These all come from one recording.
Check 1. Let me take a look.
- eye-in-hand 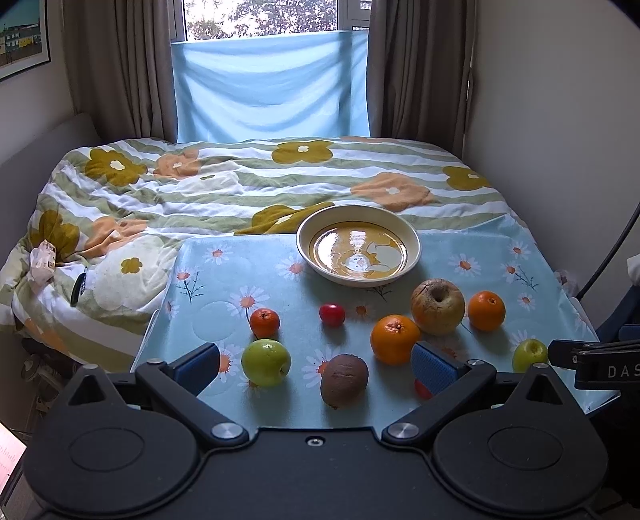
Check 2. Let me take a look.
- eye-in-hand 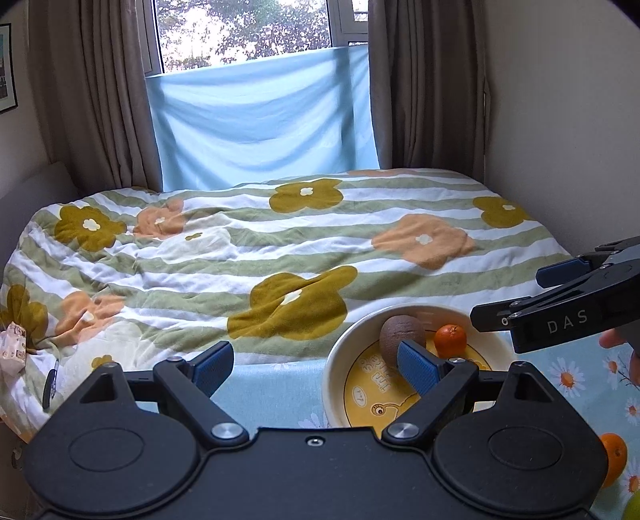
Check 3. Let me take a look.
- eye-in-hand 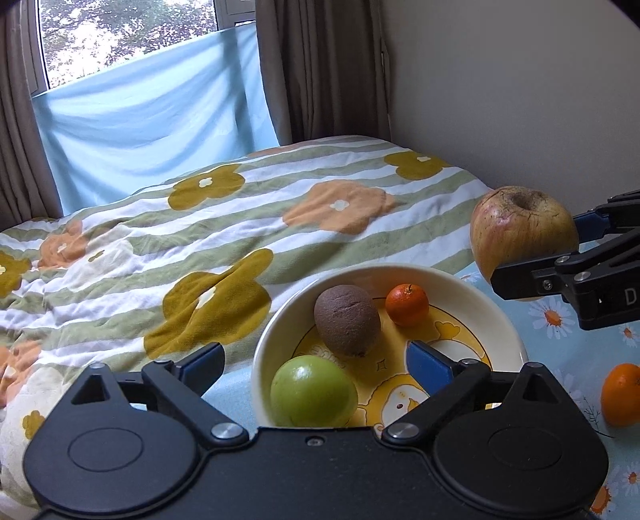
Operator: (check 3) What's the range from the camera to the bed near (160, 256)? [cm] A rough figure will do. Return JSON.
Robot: {"answer_cm": 68}
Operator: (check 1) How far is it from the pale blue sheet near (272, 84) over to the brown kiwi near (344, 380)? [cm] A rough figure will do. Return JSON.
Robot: {"answer_cm": 163}
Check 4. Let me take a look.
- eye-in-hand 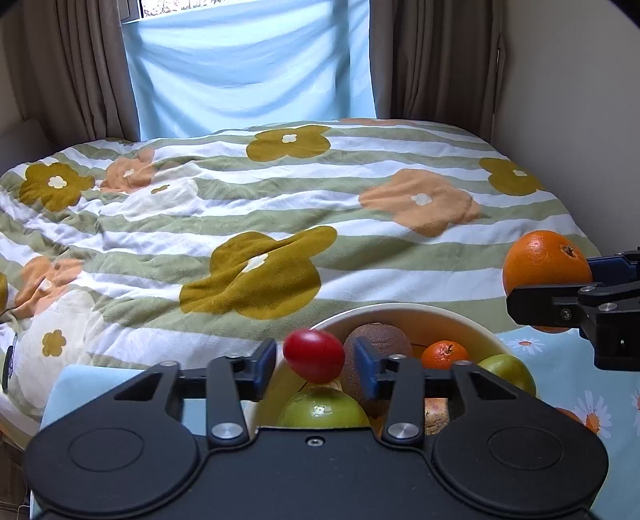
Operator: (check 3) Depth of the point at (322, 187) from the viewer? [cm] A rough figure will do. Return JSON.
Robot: {"answer_cm": 82}
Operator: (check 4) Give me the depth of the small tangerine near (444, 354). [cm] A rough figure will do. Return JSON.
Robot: {"answer_cm": 18}
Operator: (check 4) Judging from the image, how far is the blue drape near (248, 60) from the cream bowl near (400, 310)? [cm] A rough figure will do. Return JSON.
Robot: {"answer_cm": 131}
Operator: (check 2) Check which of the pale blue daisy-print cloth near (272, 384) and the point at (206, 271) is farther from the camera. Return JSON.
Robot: {"answer": "point at (206, 271)"}
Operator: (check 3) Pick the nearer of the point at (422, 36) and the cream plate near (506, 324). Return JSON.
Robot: {"answer": "cream plate near (506, 324)"}
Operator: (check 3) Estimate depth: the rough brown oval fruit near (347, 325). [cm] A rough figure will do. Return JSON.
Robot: {"answer_cm": 21}
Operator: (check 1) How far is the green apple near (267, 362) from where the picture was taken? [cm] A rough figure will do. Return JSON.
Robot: {"answer_cm": 30}
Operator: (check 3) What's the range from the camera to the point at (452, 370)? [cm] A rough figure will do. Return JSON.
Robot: {"answer_cm": 10}
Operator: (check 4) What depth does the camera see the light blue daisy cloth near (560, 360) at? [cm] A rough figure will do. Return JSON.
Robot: {"answer_cm": 20}
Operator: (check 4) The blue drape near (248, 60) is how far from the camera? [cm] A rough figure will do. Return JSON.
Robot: {"answer_cm": 102}
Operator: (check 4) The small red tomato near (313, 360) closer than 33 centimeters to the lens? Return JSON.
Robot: {"answer": true}
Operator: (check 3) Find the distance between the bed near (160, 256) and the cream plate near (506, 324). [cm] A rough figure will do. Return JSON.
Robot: {"answer_cm": 74}
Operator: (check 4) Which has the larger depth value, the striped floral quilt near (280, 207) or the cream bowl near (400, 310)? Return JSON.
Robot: {"answer": "striped floral quilt"}
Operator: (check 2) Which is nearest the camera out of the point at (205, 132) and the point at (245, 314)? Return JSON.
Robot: {"answer": "point at (245, 314)"}
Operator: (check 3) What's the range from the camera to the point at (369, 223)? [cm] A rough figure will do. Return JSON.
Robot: {"answer_cm": 68}
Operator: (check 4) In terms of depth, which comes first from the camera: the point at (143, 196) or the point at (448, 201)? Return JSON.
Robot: {"answer": "point at (448, 201)"}
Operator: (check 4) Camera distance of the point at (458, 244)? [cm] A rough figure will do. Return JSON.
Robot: {"answer_cm": 55}
